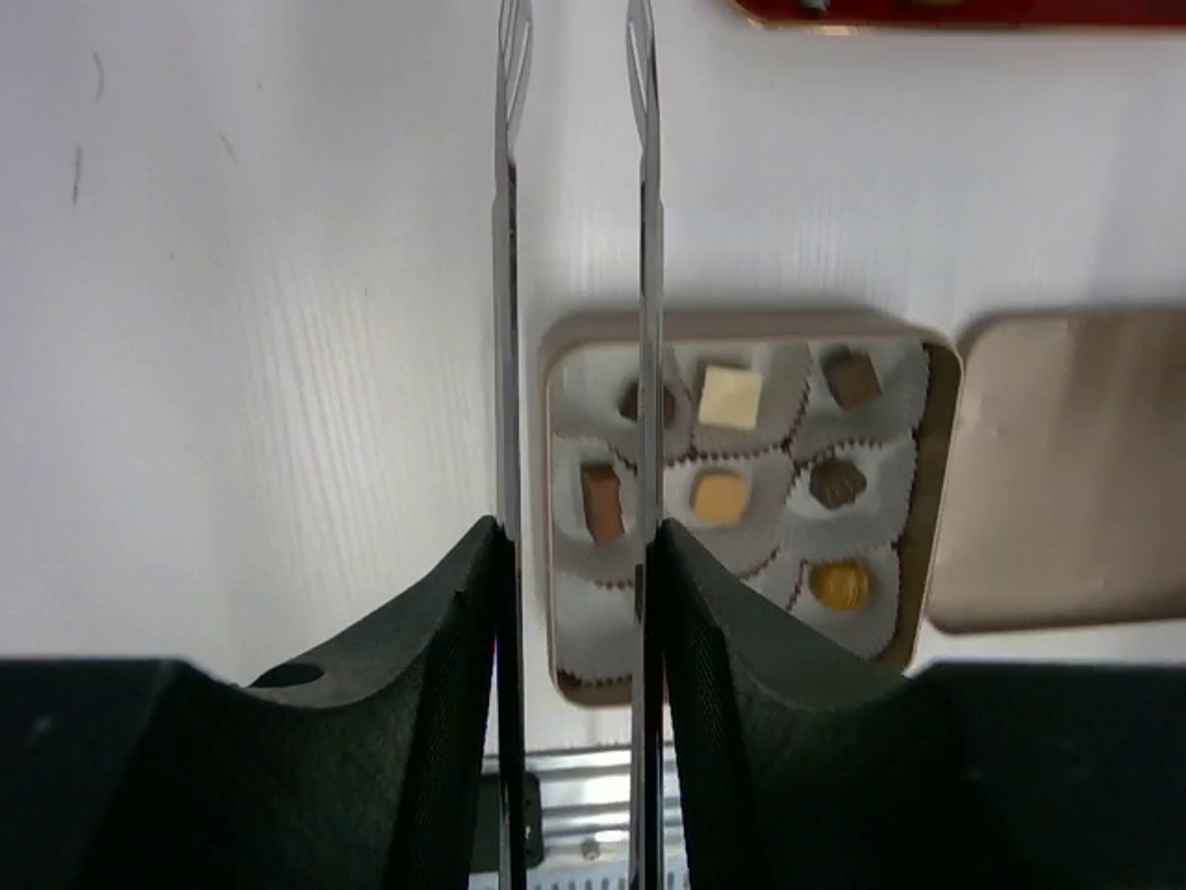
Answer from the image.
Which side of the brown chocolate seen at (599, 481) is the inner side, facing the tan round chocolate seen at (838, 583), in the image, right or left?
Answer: right
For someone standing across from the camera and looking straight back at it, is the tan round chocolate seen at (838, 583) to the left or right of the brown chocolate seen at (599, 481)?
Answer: left
